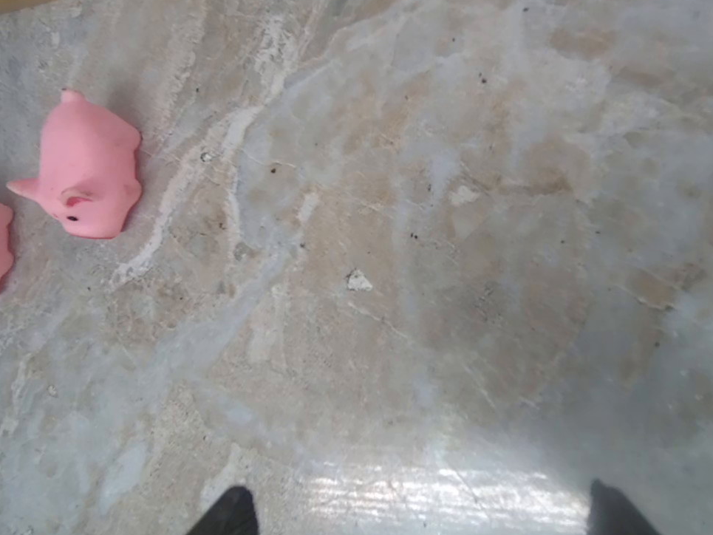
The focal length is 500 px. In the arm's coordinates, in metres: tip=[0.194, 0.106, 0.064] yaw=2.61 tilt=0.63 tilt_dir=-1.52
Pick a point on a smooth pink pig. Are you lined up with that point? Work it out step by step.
Smooth pink pig: pixel (89, 167)
Going straight down, the gripper lands at: (487, 424)
Error right in the picture ≈ -0.135 m
Error up in the picture ≈ 0.076 m
Picture right, in the arm's axes = (cos(yaw), sin(yaw)) = (cos(2.61), sin(2.61)) = (-0.862, 0.507)
Picture up, in the arm's axes = (-sin(yaw), cos(yaw)) = (-0.507, -0.862)
Move = error right · picture right + error up · picture up = -0.135 · (-0.862, 0.507) + 0.076 · (-0.507, -0.862) = (0.078, -0.134) m
Goal = tip + move = (0.194, 0.106) + (0.078, -0.134) = (0.272, -0.028) m
Distance to move = √(0.078² + (-0.134)²) = 0.155 m
Lined up (within 0.02 m)? 0.155 ≥ 0.02, so no
